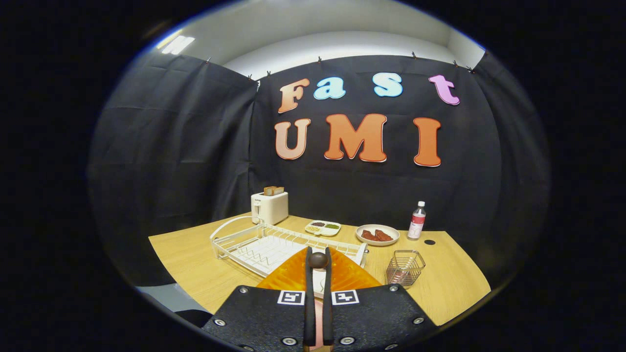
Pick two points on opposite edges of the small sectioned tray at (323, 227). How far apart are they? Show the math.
Physical size ~ 15.7 cm
Edge pixels: (304, 227), (340, 229)
Size in pixels = sqrt((340 - 304)**2 + (229 - 227)**2) = 36 px
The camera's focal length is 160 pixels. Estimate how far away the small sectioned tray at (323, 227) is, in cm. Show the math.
Depth = focal length * physical size / size in pixels = 160 * 15.7 / 36 = 69.8 cm
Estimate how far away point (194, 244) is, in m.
0.403
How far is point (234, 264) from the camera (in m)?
0.356
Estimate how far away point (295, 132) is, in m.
0.985
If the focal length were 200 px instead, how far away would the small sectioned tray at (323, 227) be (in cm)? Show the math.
Depth = focal length * physical size / size in pixels = 200 * 15.7 / 36 = 87.2 cm
